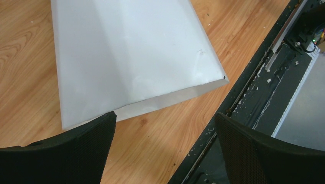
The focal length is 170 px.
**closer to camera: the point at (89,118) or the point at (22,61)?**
point at (89,118)

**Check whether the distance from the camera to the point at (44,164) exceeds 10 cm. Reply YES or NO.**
NO

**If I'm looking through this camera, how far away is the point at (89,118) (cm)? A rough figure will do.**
18

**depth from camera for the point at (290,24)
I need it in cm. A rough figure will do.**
46

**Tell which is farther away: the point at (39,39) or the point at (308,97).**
point at (308,97)

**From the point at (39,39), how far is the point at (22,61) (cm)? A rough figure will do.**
5

